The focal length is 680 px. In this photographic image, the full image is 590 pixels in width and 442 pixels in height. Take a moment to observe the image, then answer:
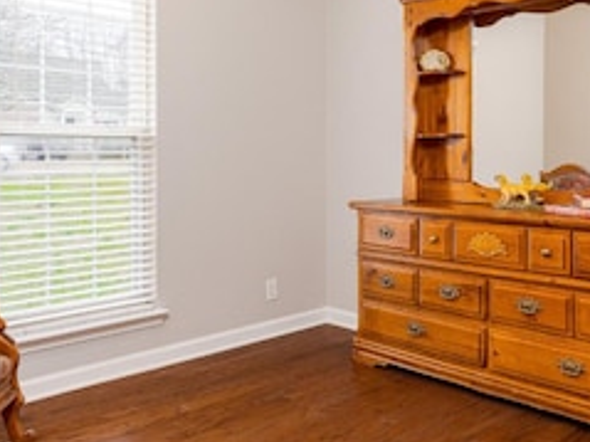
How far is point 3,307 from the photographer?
318 cm

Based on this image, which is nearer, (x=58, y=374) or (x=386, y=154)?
(x=58, y=374)

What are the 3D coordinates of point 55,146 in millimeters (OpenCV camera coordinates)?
(-1136, -363, 3292)

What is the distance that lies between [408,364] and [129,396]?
4.36 feet

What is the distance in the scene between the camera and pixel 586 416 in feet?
8.89

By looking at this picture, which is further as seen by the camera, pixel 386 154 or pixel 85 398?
pixel 386 154

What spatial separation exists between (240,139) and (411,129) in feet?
3.25

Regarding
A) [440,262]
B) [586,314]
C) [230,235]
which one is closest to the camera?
[586,314]

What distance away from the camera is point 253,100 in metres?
3.97

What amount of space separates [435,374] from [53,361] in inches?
70.6

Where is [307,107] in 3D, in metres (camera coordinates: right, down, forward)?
(0.08, -0.73, 4.27)

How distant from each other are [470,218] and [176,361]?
5.69 ft

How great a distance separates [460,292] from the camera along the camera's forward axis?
315 centimetres

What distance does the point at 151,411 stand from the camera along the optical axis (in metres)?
3.07

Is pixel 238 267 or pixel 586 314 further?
pixel 238 267

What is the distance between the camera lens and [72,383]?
335 centimetres

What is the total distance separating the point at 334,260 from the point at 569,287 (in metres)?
1.89

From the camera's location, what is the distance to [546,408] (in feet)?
9.39

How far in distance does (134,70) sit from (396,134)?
1543mm

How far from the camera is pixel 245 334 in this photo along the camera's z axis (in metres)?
4.05

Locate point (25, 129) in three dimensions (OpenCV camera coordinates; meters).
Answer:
(-1.22, -0.43, 3.15)

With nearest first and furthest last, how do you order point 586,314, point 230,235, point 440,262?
point 586,314, point 440,262, point 230,235

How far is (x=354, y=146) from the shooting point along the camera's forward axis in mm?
4267
